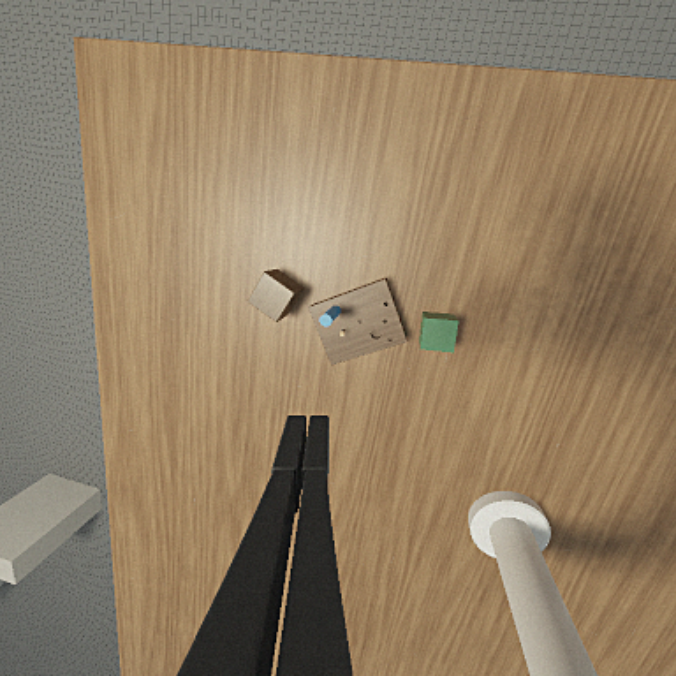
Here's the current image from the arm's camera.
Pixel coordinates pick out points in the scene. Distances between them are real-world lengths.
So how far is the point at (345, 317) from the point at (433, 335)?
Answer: About 97 mm.
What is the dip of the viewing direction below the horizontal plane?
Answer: About 71°.
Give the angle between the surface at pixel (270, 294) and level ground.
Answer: About 0°.
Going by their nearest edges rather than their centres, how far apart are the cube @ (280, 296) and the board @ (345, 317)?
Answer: About 17 mm.
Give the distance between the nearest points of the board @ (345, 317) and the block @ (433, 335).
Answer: About 13 mm.
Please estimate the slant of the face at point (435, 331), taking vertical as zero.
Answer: About 90°.
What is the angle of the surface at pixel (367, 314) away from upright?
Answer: About 89°.
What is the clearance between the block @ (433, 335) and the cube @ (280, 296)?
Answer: About 138 mm.
